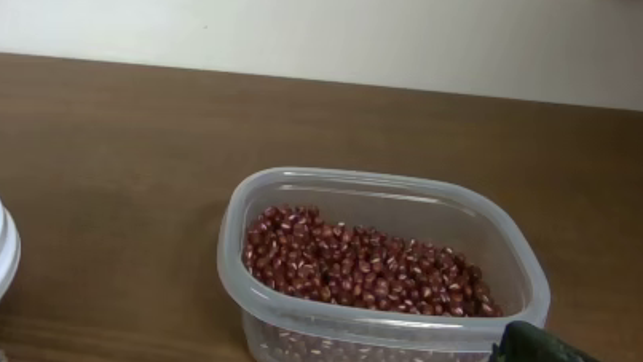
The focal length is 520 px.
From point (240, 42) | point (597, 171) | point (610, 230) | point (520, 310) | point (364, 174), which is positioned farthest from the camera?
point (240, 42)

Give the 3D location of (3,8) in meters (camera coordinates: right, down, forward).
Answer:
(-0.371, -0.201, 0.549)

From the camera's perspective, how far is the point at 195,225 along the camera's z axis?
1.239ft

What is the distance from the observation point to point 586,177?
20.75 inches

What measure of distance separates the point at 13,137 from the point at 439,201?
0.37 meters

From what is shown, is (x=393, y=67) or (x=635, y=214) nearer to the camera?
(x=635, y=214)

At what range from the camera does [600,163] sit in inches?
21.78

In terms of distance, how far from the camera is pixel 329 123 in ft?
1.78

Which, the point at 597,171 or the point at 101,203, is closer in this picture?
the point at 101,203

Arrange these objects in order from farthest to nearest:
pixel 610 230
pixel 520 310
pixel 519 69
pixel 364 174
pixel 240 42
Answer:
pixel 519 69 → pixel 240 42 → pixel 610 230 → pixel 364 174 → pixel 520 310

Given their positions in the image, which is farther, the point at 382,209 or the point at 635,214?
the point at 635,214

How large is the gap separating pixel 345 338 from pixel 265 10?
0.44 meters

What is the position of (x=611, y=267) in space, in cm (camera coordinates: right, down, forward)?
(21.1, 6.3, 41.7)

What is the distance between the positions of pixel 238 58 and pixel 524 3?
1.068ft

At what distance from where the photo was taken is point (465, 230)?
327mm

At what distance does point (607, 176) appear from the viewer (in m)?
0.54

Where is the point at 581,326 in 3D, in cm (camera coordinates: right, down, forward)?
(16.4, 9.2, 36.1)

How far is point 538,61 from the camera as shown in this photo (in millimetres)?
637

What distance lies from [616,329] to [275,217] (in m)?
0.23

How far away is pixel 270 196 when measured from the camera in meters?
0.31

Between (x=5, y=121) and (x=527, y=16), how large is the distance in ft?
1.85

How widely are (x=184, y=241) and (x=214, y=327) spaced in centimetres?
7.8

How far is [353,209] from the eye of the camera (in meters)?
0.33
